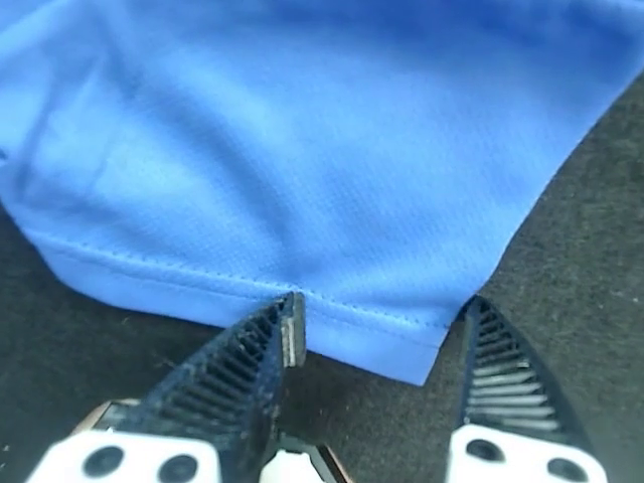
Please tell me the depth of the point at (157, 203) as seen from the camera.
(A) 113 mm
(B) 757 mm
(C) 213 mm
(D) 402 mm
A

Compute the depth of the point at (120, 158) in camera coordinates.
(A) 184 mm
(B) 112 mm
B

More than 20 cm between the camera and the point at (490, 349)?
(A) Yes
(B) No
B

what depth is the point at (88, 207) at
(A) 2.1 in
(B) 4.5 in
B

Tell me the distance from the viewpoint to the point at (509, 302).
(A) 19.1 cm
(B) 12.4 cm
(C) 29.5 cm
B

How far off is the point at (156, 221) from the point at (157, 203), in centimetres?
0.5 cm.

